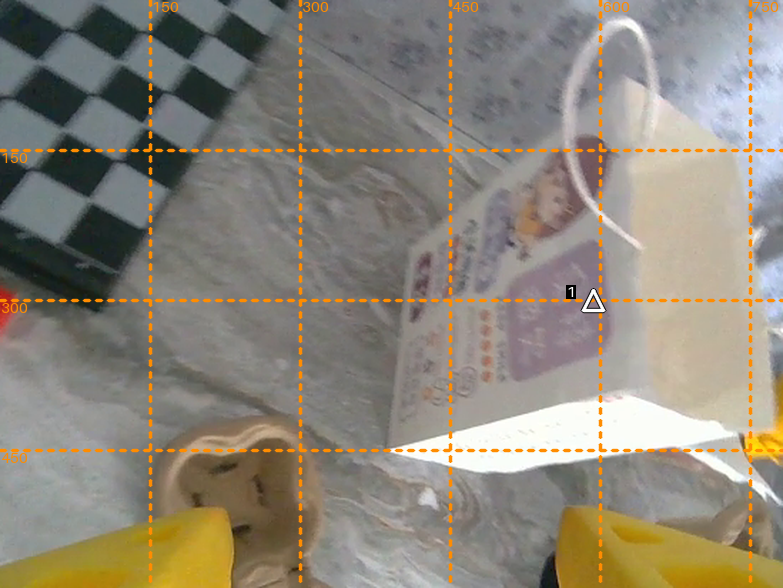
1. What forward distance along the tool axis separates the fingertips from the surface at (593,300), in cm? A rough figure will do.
approximately 23 centimeters
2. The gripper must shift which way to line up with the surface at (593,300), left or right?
right
